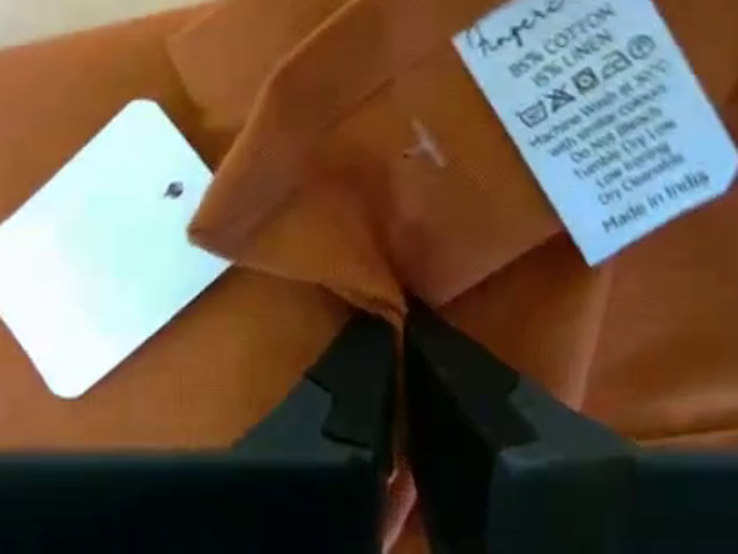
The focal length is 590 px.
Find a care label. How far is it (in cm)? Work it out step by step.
Position in the image: (600, 91)
Edges: (520, 151), (683, 56)
Apparent size = sqrt((683 - 520)^2 + (151 - 56)^2) = 189 px
Real size: about 3.0 cm
Depth = focal length * real size / apparent size = 590 * 3.0 / 189 = 9.4 cm
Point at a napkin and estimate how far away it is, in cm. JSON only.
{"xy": [373, 271], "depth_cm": 10.3}
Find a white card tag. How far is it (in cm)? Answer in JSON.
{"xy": [100, 246], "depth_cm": 11.6}
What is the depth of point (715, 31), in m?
0.103
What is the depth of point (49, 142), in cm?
12.4
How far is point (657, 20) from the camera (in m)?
0.094
